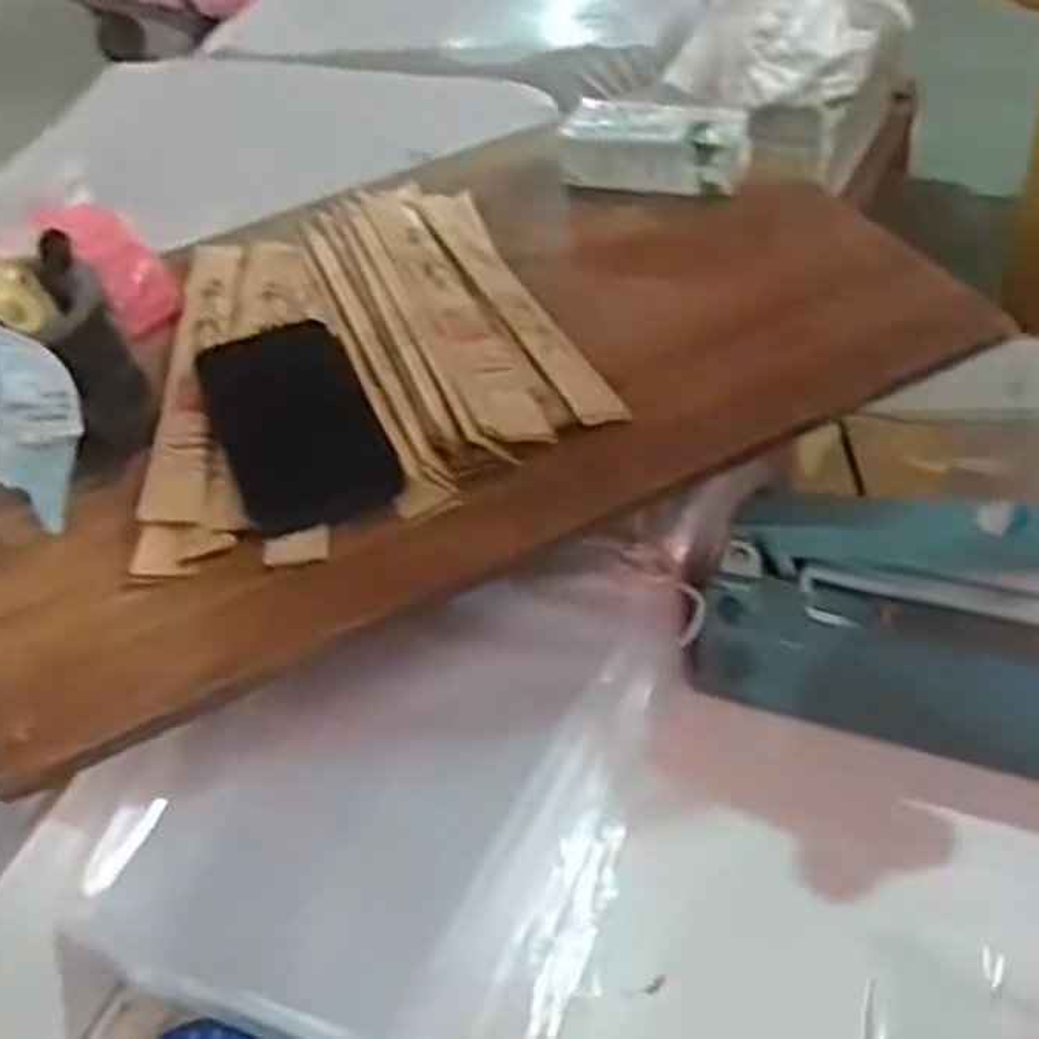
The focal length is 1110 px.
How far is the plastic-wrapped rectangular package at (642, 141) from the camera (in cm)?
76.5
